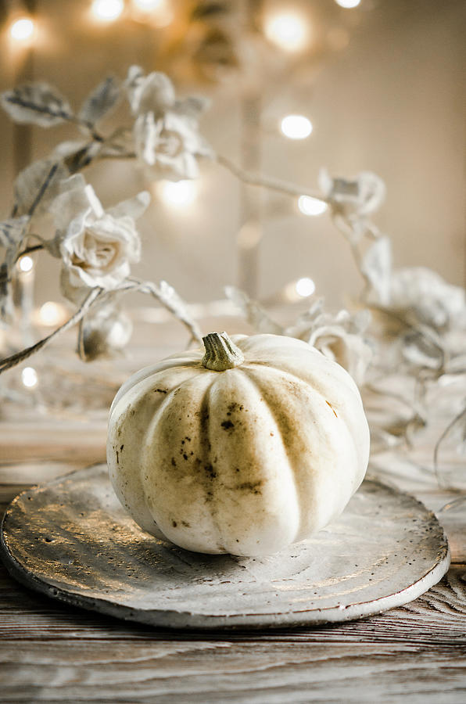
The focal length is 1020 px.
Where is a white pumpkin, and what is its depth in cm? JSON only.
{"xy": [238, 443], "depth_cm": 43.8}
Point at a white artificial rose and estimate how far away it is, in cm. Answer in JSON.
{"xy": [93, 238], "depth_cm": 52.6}
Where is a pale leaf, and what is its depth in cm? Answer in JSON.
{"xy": [378, 268], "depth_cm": 67.7}
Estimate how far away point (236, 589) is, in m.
0.439
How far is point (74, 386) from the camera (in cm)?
75.1
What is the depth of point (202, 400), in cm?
45.1
